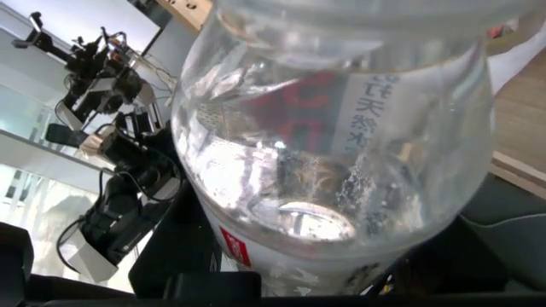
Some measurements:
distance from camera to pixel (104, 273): 638 millimeters
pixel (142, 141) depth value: 580 millimeters
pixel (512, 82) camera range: 486 millimeters
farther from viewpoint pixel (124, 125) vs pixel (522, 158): Pixel (124, 125)
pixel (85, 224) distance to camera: 615 millimeters
